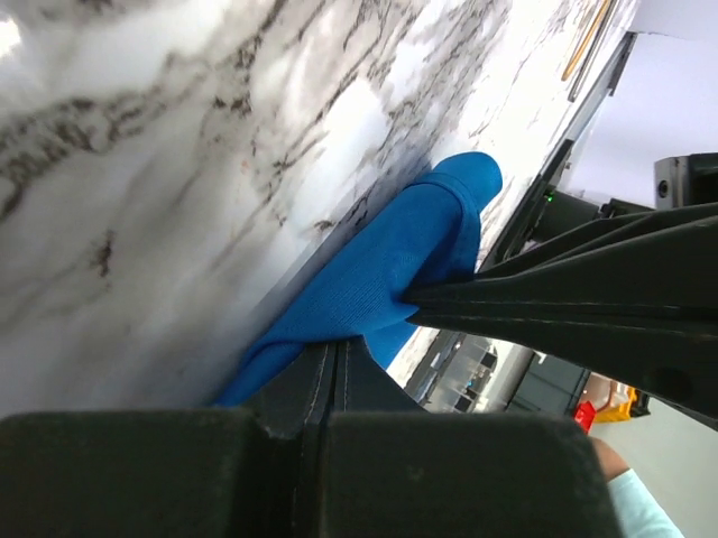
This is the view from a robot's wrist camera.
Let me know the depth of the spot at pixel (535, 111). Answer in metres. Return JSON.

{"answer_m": 0.297}

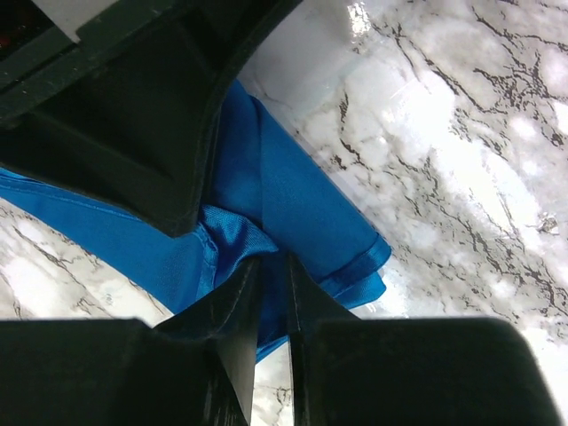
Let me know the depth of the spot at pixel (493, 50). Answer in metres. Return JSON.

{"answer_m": 0.117}

